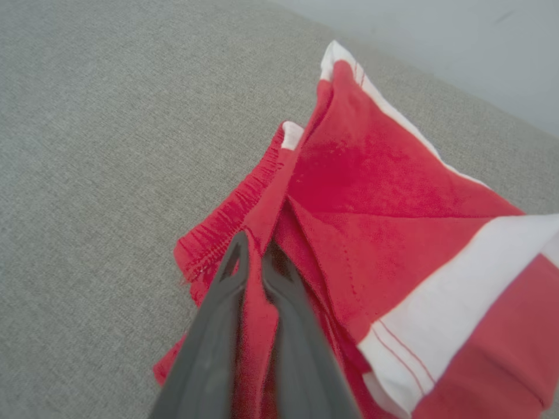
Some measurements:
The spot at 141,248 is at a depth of 0.142 meters.
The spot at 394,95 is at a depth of 0.209 meters.
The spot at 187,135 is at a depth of 0.174 meters.
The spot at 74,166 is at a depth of 0.162 meters.
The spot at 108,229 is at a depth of 0.146 meters.
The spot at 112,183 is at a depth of 0.158 meters.
